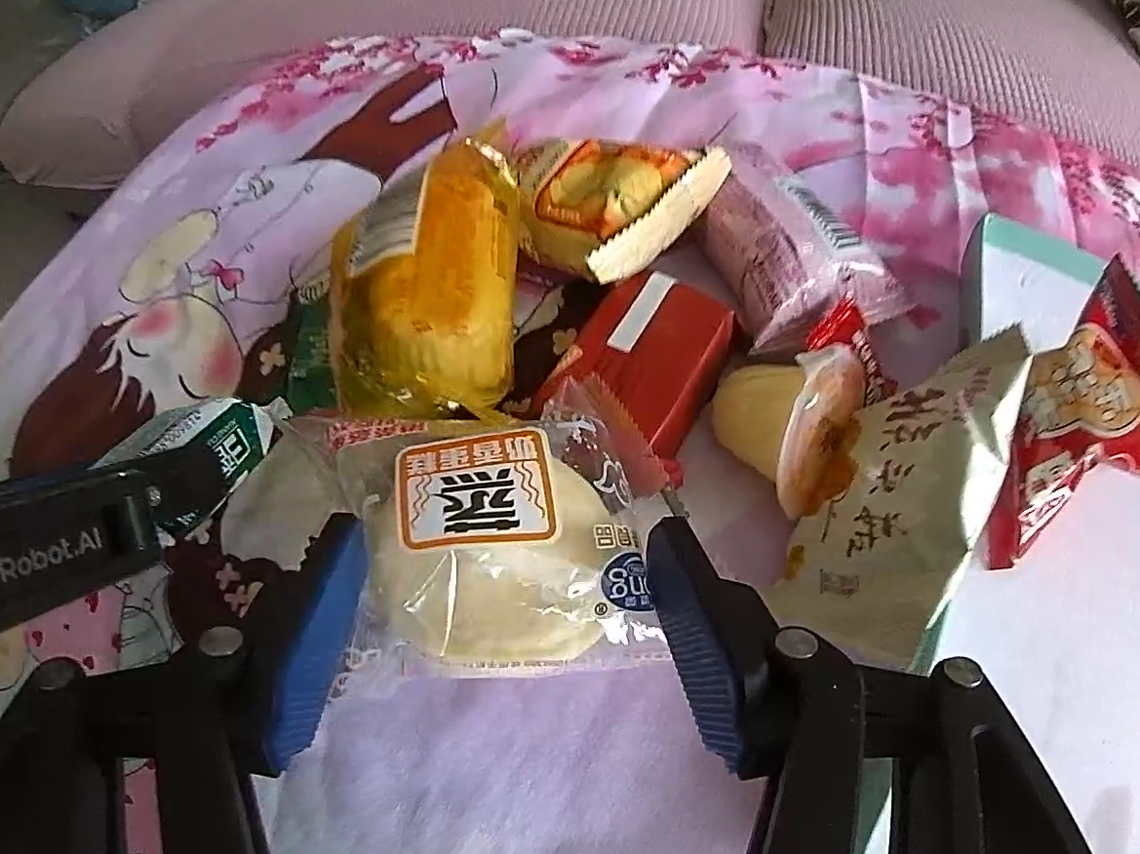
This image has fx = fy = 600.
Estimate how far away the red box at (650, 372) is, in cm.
18.2
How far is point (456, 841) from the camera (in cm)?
12.4
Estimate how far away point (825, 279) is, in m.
0.17
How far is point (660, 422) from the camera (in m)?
0.16
